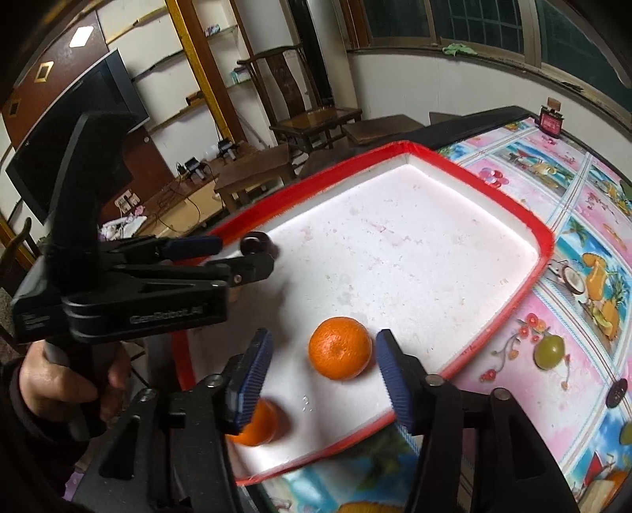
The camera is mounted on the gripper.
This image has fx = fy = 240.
Question: Tell me how far into the scene the spot at pixel (256, 217) sits, measured from the camera.
Answer: about 22.8 centimetres

Question: Locate an orange with one point. Not visible? Then just say "missing".
Answer: (340, 347)

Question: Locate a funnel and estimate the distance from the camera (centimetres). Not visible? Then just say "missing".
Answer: missing

